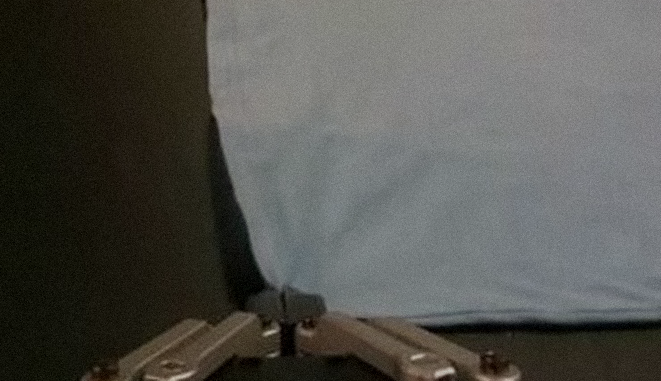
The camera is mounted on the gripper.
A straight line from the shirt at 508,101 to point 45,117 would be 282 mm long.
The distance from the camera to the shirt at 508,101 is 394 mm.
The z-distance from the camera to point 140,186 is 260 mm.
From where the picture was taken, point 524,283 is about 283 mm away.
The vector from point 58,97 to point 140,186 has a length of 74 mm.
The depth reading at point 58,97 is 285 mm.
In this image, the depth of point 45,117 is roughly 274 mm.
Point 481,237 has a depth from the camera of 298 mm.
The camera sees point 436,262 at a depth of 278 mm.
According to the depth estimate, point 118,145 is 274 mm from the camera.
